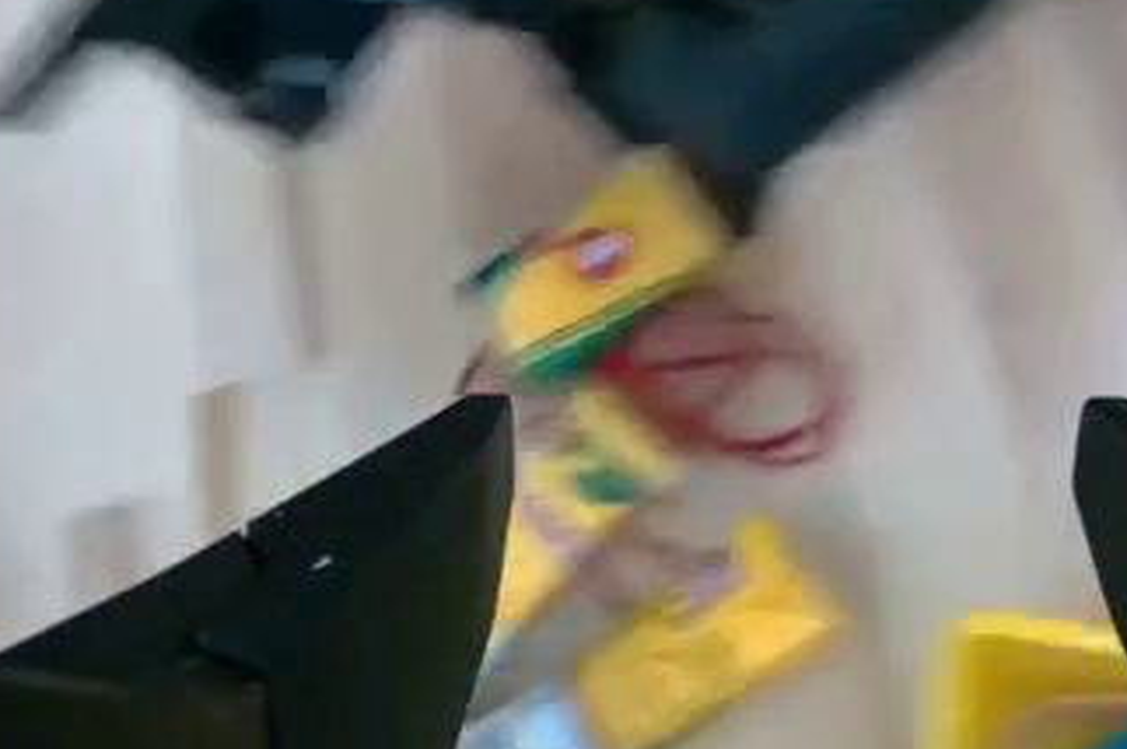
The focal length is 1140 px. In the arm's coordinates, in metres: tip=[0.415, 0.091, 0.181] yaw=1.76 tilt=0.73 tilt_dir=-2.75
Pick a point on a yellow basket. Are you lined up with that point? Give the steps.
Yellow basket: pixel (1027, 666)
Where the gripper would land if lowered straight down: (866, 573)
Offset right in the image ≈ 0.034 m
Offset up in the image ≈ -0.022 m
Image right, in the arm's axes = (cos(yaw), sin(yaw)) = (cos(1.76), sin(1.76)) = (-0.188, 0.982)
Image up, in the arm's axes = (-sin(yaw), cos(yaw)) = (-0.982, -0.188)
Move = offset right × image right + offset up × image up = 0.034 × (-0.188, 0.982) + (-0.022) × (-0.982, -0.188) = (0.015, 0.038) m
Target = tip + move = (0.415, 0.091) + (0.015, 0.038) = (0.430, 0.129) m
Distance to move = √(0.015² + 0.038²) = 0.041 m
Lined up (within 0.02 m)? 0.041 ≥ 0.02, so no
